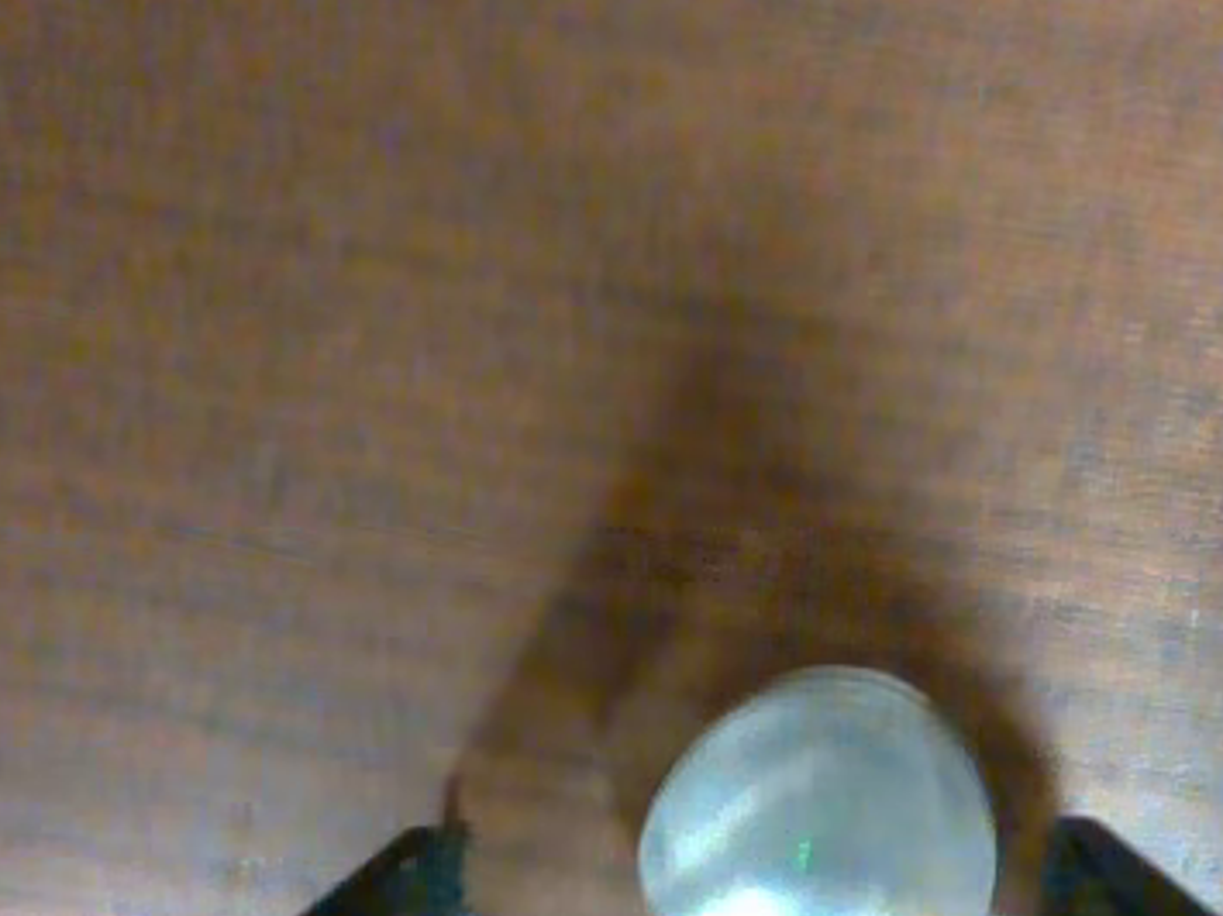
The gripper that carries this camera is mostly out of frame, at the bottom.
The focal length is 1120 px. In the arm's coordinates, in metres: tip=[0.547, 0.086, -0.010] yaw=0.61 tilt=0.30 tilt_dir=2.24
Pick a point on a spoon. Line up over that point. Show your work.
Spoon: pixel (814, 852)
Going straight down, the gripper lands at: (750, 882)
Offset right in the image ≈ 0.005 m
Offset up in the image ≈ 0.006 m
Image right, in the arm's axes = (cos(yaw), sin(yaw)) = (cos(0.61), sin(0.61)) = (0.820, 0.573)
Image up, in the arm's axes = (-sin(yaw), cos(yaw)) = (-0.573, 0.820)
Move = offset right · image right + offset up · image up = 0.005 · (0.820, 0.573) + 0.006 · (-0.573, 0.820) = (0.001, 0.008) m
Goal = tip + move = (0.547, 0.086) + (0.001, 0.008) = (0.548, 0.094) m
Length of the move = √(0.001² + 0.008²) = 0.008 m
Lined up before moving (within 0.02 m)? 0.008 < 0.02, so yes
